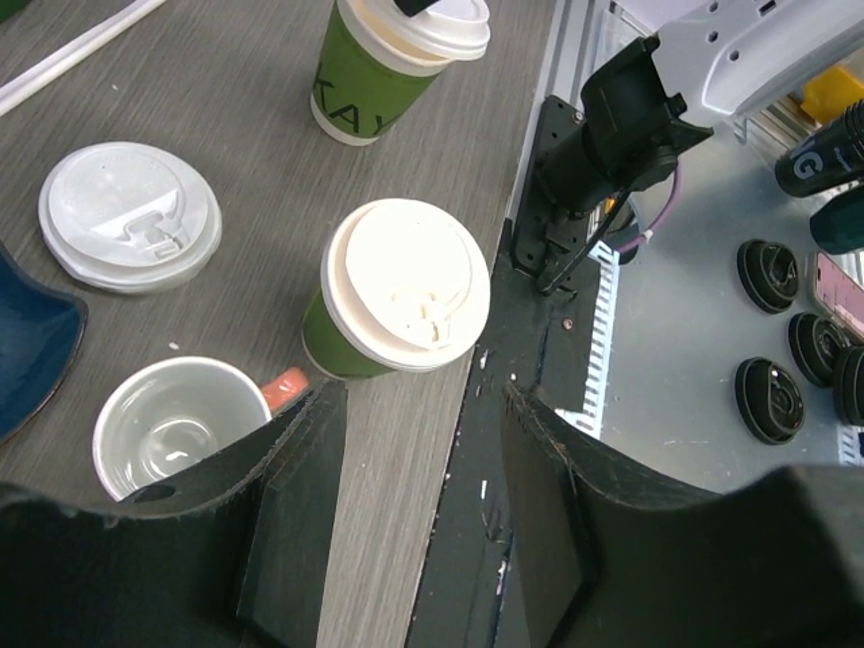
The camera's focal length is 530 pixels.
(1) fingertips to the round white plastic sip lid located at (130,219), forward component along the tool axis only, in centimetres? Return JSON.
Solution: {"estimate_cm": 14.9}
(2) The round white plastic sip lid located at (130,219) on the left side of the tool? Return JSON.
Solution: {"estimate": true}
